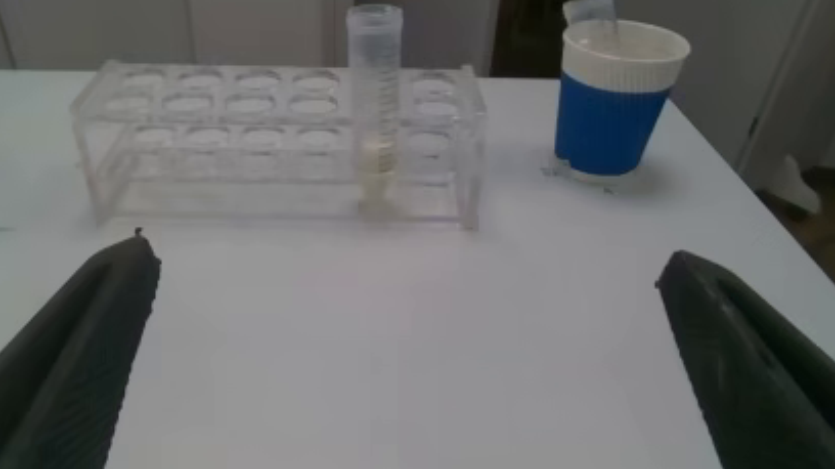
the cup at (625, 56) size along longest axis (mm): 103
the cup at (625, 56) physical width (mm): 64
